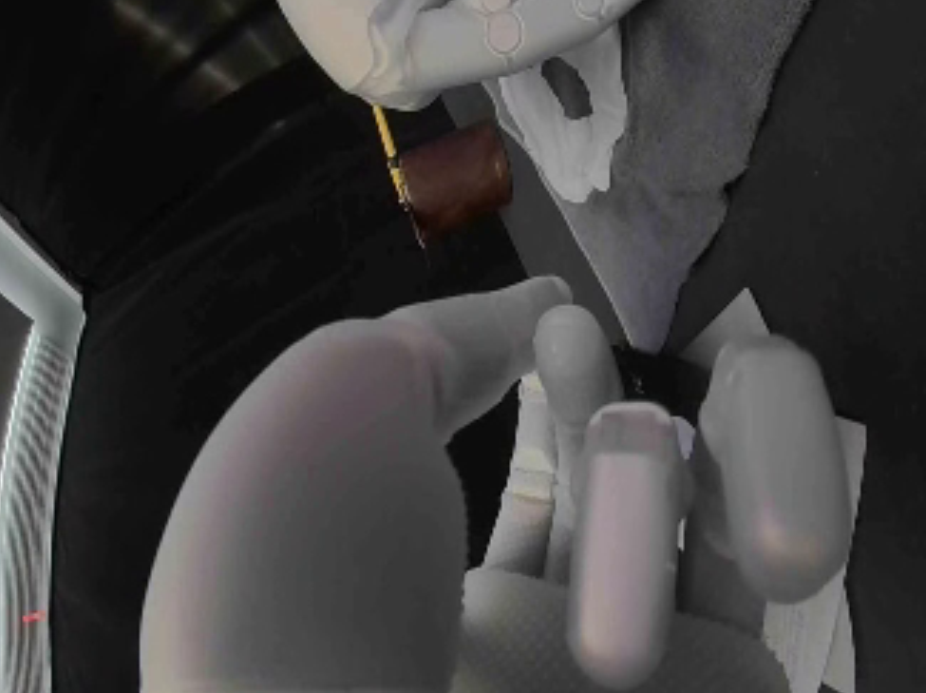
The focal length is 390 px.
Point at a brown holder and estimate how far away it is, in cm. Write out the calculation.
Position in the image: (463, 178)
Edge pixels: (407, 201), (504, 160)
Apparent span = √((504 − 407)² + (201 − 160)²) = 105 px
Actual span ≈ 10.4 cm
Depth = focal length × actual span ÷ apparent span = 390 × 10.4 ÷ 105 = 38.6 cm
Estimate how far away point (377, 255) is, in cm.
89.6
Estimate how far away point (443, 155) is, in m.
0.364
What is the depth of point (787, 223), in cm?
9.2
